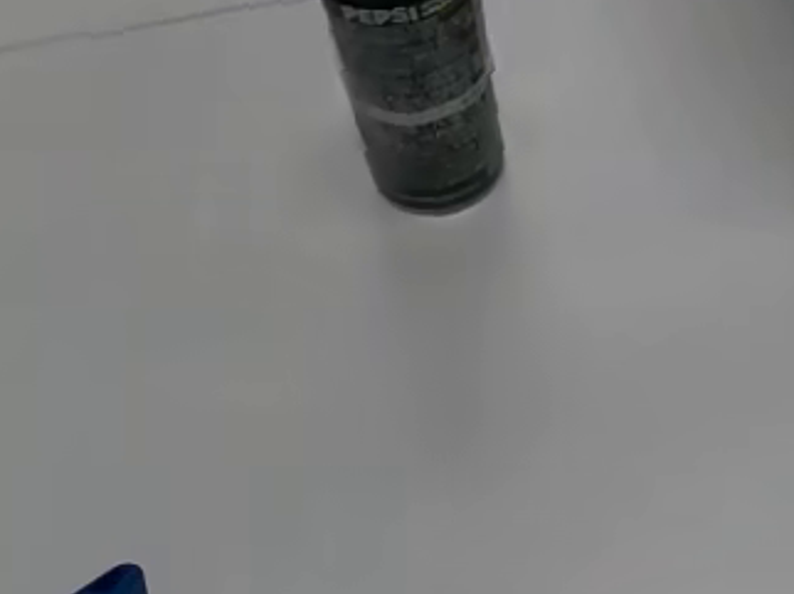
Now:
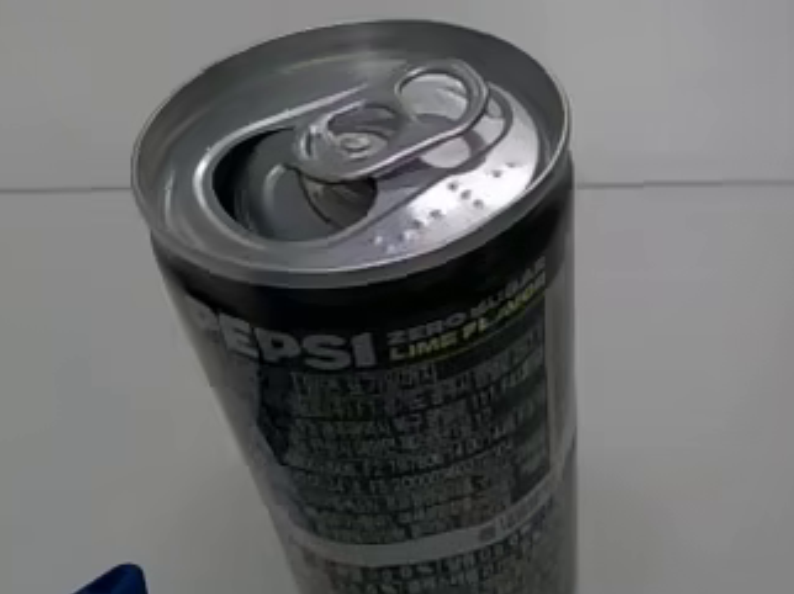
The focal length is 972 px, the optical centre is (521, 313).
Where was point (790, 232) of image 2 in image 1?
out of view
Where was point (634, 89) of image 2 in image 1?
out of view
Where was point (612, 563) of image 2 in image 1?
[521, 143]
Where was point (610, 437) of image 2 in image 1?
[510, 92]
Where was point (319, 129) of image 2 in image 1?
out of view
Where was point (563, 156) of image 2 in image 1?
out of view
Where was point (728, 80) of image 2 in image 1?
out of view
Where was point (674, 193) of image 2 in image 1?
out of view
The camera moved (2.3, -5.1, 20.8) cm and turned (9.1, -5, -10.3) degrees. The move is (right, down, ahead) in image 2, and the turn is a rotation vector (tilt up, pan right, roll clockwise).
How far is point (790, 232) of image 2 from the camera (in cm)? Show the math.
Same point in image 1: out of view, so can't triangulate
Depth by eye ≈ 25.8 cm
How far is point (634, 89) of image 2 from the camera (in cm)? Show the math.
Same point in image 1: out of view, so can't triangulate
Depth by eye ≈ 31.1 cm
